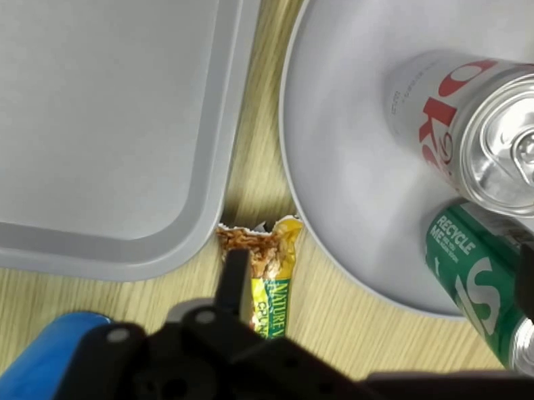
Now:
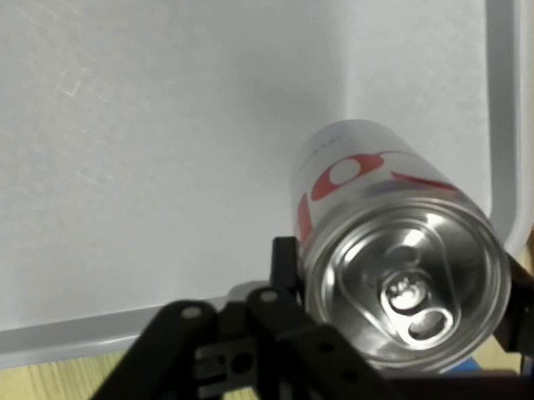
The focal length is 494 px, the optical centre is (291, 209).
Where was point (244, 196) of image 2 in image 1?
out of view
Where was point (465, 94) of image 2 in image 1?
[183, 69]
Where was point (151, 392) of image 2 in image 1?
on the gripper
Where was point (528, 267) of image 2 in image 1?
[214, 275]
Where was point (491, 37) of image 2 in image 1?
[219, 17]
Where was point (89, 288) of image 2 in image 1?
out of view
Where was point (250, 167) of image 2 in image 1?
out of view
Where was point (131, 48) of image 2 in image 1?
out of view
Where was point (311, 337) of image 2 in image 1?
on the gripper
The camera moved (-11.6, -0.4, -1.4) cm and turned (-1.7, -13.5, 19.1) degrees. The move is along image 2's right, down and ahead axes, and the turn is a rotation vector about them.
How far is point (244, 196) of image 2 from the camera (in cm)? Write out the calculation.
Same point in image 1: out of view, so can't triangulate
Depth ≈ 29.8 cm
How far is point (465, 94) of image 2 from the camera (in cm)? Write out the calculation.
Same point in image 1: (183, 69)
Lens distortion: small
With the camera's turn undone = (183, 69) rotated by (1.7, 13.5, -19.1) degrees = (258, 81)
Shift in x = 258 − 465 = -207 px
Pixels from centre = 258 − 291 = -33 px
Depth = (focal length × move right − pixels from centre × move ahead) / shift = (494 × (-11.6) − (-33) × (-1.4)) / (-207) = (-5730.4 − 46.2) / (-207) = -5776.6 / (-207) = 27.9 cm
